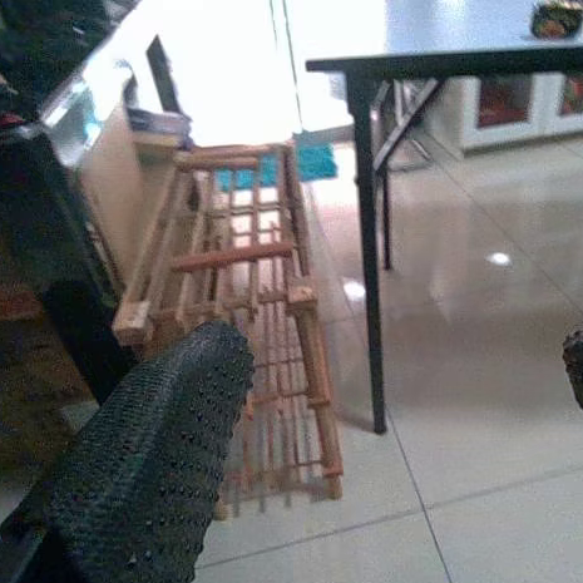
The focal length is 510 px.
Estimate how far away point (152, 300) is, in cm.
61.6
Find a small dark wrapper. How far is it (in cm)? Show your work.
Location: (557, 19)
Endpoints: (532, 20), (582, 20)
Size in the image = 582 − 532 = 50 px
True size ≈ 5.2 cm
Distance = focal length × true size / size in the image = 510 × 5.2 / 50 = 53.0 cm
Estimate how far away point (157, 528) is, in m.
0.06
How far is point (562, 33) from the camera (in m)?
0.55
